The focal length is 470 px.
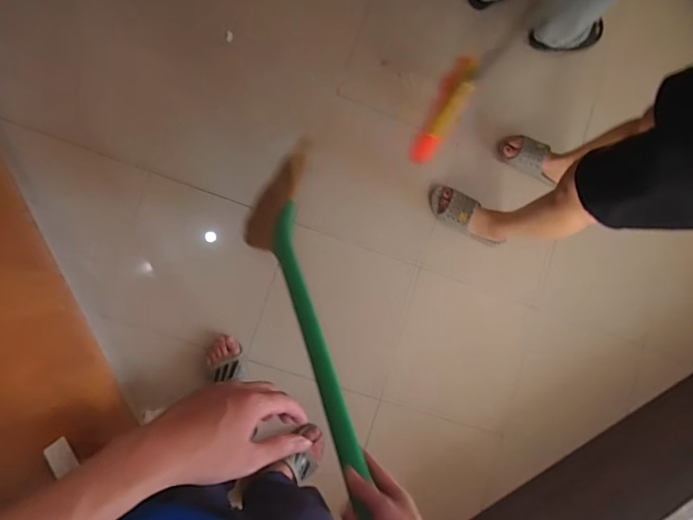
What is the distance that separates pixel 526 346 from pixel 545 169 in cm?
53.2

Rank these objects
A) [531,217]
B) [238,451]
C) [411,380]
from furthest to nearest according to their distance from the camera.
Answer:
[411,380] > [531,217] > [238,451]

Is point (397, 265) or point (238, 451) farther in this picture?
point (397, 265)

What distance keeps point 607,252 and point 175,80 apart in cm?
133.7

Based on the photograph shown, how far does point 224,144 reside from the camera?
128.8cm

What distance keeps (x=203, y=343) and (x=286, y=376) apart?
0.820 ft

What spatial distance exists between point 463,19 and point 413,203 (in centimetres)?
59.3

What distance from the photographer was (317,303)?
1363mm

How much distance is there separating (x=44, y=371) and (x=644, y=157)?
3.407ft

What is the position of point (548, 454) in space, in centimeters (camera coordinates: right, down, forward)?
(59.9, 57.6, 139.9)

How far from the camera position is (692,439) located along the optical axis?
1.269 meters

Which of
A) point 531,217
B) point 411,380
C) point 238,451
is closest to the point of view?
point 238,451

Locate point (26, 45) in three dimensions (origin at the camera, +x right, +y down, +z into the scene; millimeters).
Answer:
(-790, -529, 1151)

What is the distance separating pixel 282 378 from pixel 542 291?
0.816 m

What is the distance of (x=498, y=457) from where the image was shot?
135.9 centimetres

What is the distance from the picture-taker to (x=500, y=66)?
4.942 ft

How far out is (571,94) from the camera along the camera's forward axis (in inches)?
58.57

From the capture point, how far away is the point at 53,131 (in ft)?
3.998

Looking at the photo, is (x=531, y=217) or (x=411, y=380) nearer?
(x=531, y=217)

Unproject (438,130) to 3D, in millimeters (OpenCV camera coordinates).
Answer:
(234, -330, 1185)

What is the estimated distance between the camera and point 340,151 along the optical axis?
1.340m

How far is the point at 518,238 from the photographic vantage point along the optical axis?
4.557 ft
